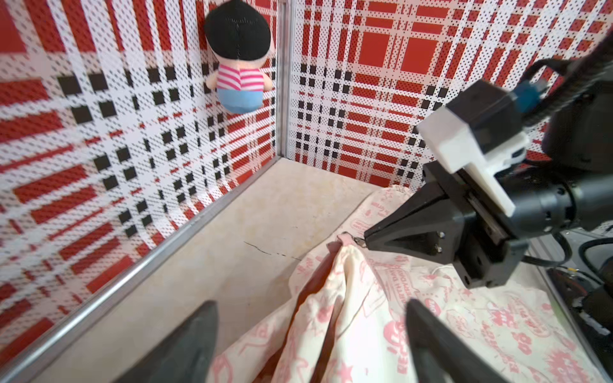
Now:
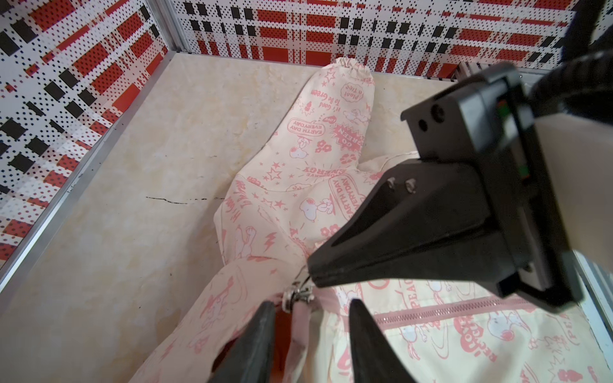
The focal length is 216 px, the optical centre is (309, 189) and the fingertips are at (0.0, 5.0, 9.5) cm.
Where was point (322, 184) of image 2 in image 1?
[379, 272]
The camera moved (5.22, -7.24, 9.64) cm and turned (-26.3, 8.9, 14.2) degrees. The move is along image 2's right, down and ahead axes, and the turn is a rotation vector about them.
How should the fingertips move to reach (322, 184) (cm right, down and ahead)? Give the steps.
Match in image 1: (379, 272)
Lens distortion: small, but non-square pixels can throw off triangulation
Depth by eye ≈ 33.8 cm
Right of the camera = (x - centre x) × depth / focal length = (322 - 309) × 33.8 / 216 = 2.0 cm
Down from the camera = (y - centre y) × depth / focal length = (184 - 189) × 33.8 / 216 = -0.8 cm
Offset = (right, down, depth) - fingertips = (2.0, -0.8, 33.8) - (0.0, 5.0, 9.5) = (2.0, -5.8, 24.3) cm
Would the fingertips close on that exact spot? no
